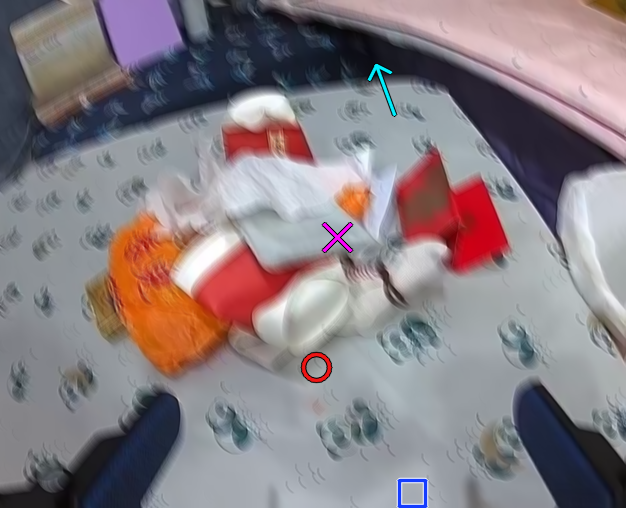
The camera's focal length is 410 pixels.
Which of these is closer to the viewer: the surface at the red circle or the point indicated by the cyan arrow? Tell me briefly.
The surface at the red circle is nearer the lens.
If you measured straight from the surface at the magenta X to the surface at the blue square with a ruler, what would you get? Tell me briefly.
Around 15.2 cm, point to point.
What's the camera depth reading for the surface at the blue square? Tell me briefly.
It's about 18.9 cm away.
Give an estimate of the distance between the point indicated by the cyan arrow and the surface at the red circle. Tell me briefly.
It's about 78.7 cm.
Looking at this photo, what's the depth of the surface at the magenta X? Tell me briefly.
Depth: 23.8 cm.
